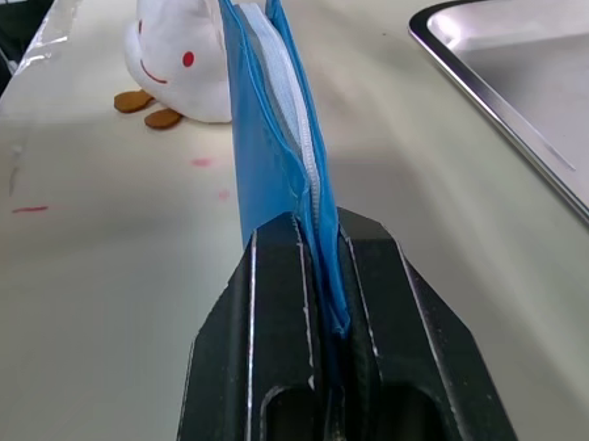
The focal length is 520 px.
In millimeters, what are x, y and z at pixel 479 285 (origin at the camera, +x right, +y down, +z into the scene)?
(61, 21, 175)

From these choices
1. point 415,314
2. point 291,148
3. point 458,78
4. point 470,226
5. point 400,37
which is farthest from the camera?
point 400,37

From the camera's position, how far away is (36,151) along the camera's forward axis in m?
0.27

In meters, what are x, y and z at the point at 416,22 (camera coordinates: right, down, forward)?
(0.075, -0.122, 0.314)

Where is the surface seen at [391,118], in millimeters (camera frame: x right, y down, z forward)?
(49, -52, 264)

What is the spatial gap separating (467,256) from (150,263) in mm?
117

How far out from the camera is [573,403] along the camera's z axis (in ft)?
0.47

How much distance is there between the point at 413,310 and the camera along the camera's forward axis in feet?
0.22

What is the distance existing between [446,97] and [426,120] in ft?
0.09

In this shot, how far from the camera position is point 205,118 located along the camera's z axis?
272 millimetres

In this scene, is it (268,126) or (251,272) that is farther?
(268,126)

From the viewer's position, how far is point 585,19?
0.33 metres

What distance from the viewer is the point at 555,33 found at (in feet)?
1.07

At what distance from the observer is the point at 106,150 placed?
263mm

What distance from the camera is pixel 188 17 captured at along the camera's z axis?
0.25 metres

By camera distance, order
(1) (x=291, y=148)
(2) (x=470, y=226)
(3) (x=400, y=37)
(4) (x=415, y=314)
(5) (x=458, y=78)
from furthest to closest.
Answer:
(3) (x=400, y=37), (5) (x=458, y=78), (2) (x=470, y=226), (1) (x=291, y=148), (4) (x=415, y=314)

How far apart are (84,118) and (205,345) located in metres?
0.26

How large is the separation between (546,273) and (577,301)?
0.01m

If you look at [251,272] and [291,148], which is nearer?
[251,272]

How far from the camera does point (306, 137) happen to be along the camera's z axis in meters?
0.10

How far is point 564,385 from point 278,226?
0.11 meters

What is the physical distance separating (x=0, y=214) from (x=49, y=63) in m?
0.18

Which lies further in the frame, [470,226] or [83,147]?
[83,147]
